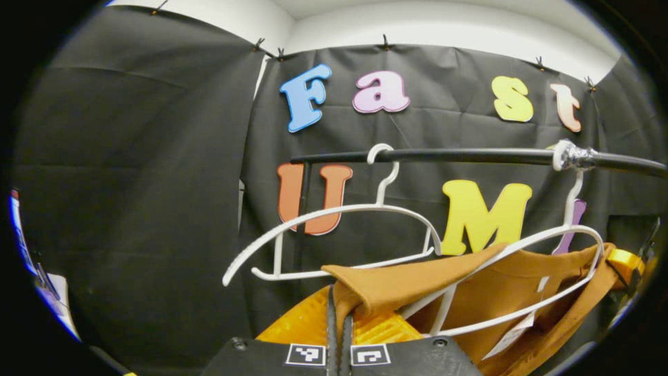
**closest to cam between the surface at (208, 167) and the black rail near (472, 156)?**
the black rail near (472, 156)

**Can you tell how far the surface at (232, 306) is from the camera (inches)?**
29.9 inches

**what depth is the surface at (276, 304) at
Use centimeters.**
82.6 centimeters

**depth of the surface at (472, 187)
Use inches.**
23.2 inches

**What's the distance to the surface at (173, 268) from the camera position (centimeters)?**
59.0 centimeters

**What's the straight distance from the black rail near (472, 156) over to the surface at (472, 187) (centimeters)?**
49.5 centimeters

